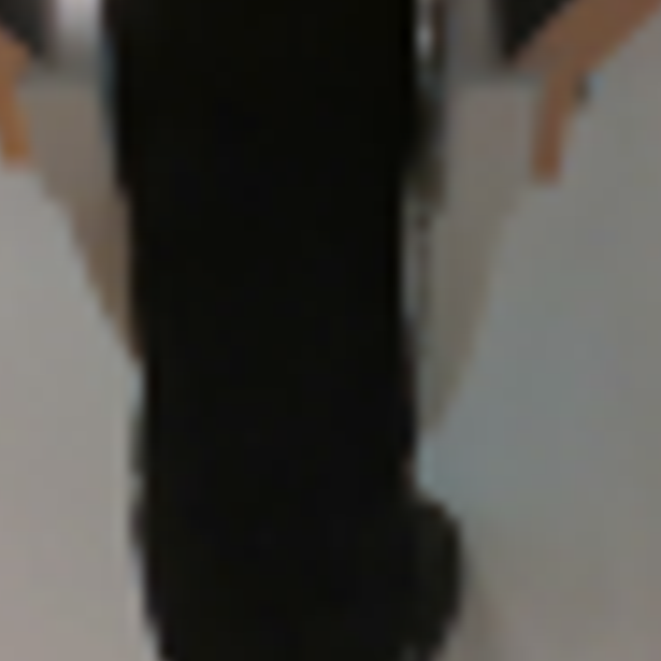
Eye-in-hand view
The camera sees the spot at pixel <524, 553> at a depth of 33.5 cm.
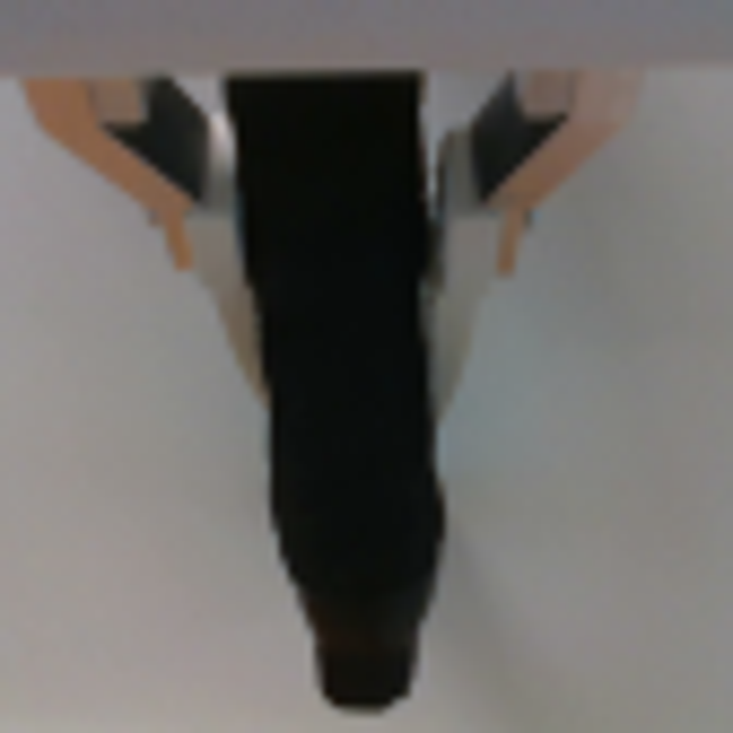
The camera sees the spot at pixel <667, 370> at a depth of 28.5 cm.
